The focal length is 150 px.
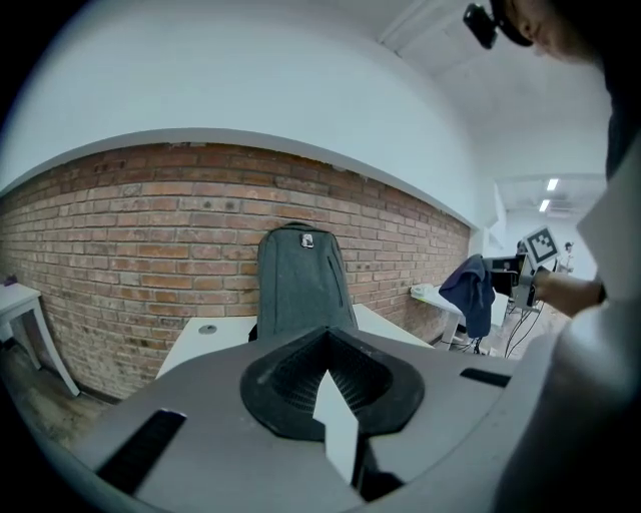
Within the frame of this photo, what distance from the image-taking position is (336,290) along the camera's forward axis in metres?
0.43

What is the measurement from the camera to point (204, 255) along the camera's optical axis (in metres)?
0.47

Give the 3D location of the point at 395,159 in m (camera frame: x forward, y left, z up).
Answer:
(0.606, -0.347, 0.450)

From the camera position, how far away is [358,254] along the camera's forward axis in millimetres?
749

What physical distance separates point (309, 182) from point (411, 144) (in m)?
0.61

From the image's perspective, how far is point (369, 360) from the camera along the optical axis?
0.07 m

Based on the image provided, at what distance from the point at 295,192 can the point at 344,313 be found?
1.606ft

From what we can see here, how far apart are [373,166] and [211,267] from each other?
2.486ft

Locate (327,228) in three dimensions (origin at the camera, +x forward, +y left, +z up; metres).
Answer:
(0.664, -0.022, 0.114)

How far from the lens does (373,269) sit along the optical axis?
0.80 meters

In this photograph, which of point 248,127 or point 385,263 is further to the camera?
point 385,263

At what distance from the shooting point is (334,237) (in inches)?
22.56

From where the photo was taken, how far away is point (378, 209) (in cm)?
77.4

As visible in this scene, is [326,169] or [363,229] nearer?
[326,169]

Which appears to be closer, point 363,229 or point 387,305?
point 363,229

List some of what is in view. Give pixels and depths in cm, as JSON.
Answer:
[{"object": "backpack", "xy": [300, 287], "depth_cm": 39.5}]

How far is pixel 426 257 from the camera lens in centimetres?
102.0

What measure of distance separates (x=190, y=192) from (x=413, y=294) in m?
1.31
